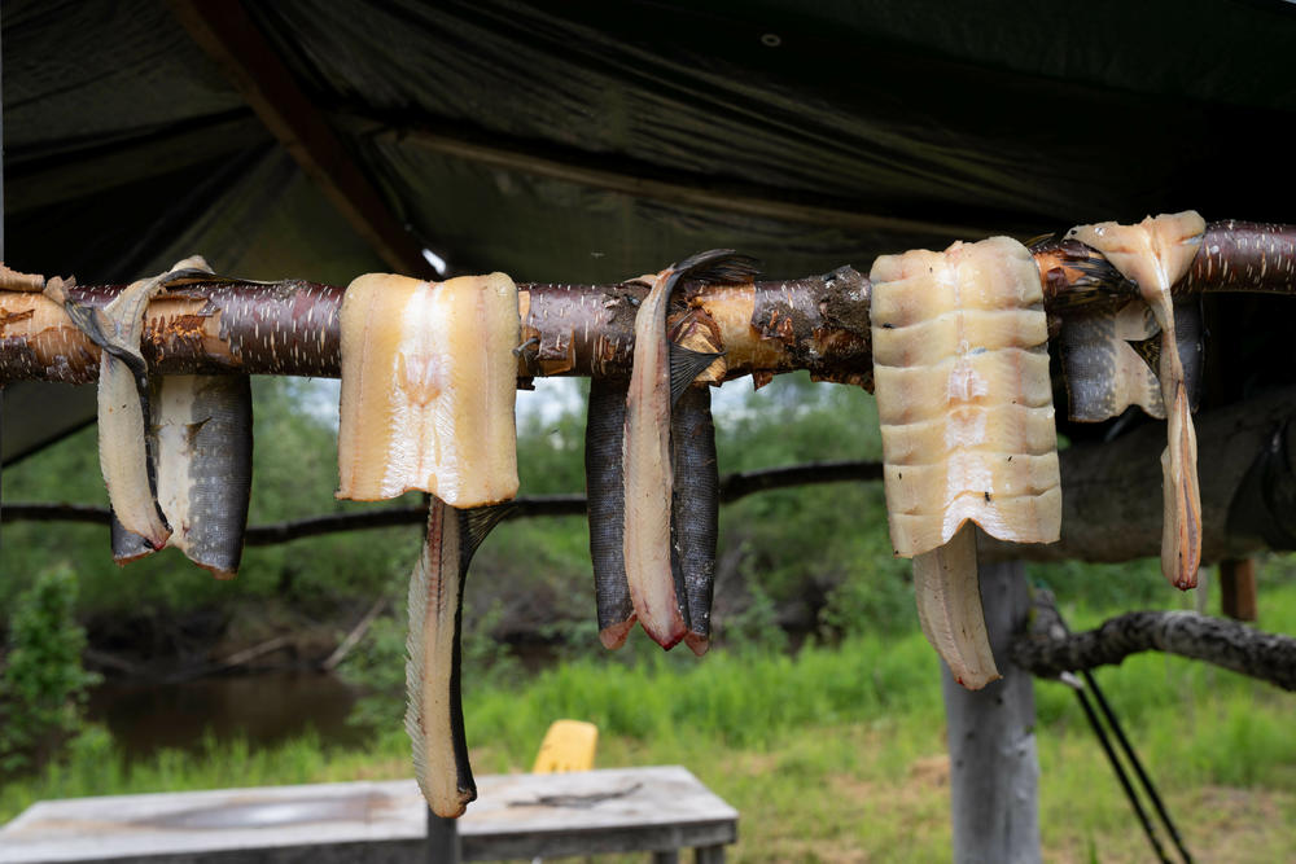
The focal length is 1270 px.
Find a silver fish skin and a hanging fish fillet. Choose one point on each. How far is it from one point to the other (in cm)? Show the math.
Silver fish skin: at (653, 447), depth: about 96.3 cm
Hanging fish fillet: at (964, 424), depth: about 95.4 cm
Difference across the image: about 23.4 cm
Depth difference = 96.3 - 95.4 = 0.9 cm
Total distance = sqrt(difference across the image^2 + depth difference^2) = sqrt(23.4^2 + 0.9^2) = 23.4 cm
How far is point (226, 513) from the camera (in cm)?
106.9
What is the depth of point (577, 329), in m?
0.999
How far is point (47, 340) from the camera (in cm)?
101.9
